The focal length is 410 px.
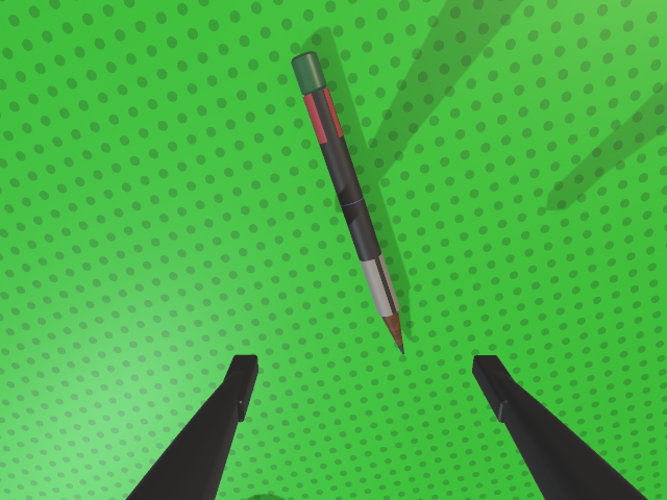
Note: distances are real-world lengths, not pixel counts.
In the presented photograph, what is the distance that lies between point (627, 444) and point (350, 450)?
0.147 m

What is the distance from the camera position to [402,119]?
16.1cm

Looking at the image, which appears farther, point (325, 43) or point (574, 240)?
point (574, 240)

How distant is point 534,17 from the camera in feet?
0.489

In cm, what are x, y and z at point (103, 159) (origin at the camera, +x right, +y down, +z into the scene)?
(-9.3, -3.6, 16.5)

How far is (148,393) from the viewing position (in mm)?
203

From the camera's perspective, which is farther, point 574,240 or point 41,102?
point 574,240

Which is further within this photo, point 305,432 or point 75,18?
point 305,432

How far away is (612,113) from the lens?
0.526 ft

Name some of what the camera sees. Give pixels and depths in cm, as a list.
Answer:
- pen (347, 188): 15.9 cm

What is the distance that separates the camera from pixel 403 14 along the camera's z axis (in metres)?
0.148

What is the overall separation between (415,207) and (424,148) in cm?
2.5

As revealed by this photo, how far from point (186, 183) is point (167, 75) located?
0.041 m

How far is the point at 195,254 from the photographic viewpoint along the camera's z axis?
0.179 metres

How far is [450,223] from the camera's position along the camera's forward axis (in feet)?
0.574

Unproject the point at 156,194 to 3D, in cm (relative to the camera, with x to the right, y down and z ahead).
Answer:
(-7.4, -2.3, 17.0)

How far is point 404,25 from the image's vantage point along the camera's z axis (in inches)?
5.89

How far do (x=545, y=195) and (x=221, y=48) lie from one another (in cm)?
14.2
